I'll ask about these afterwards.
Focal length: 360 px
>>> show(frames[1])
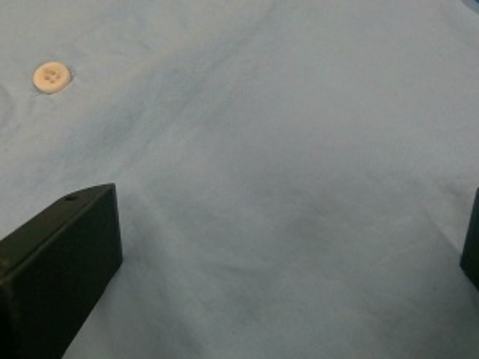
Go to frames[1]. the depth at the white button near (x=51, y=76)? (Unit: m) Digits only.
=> 0.120
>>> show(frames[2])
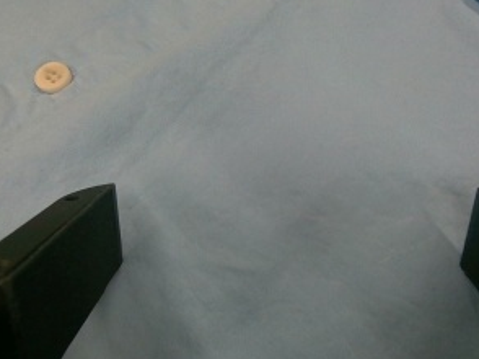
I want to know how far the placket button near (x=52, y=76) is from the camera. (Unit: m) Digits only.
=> 0.120
